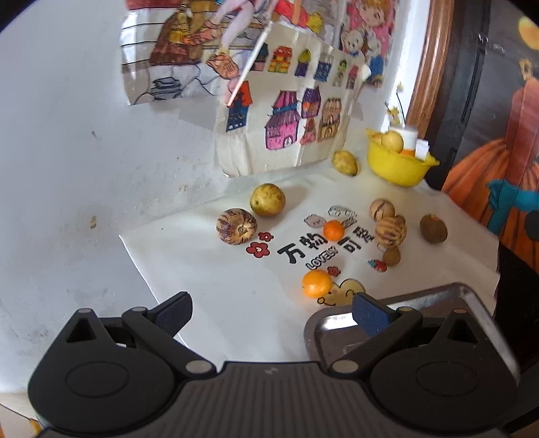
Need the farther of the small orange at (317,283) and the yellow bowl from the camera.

yellow bowl

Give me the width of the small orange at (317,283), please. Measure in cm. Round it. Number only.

4

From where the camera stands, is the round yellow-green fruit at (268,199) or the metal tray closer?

metal tray

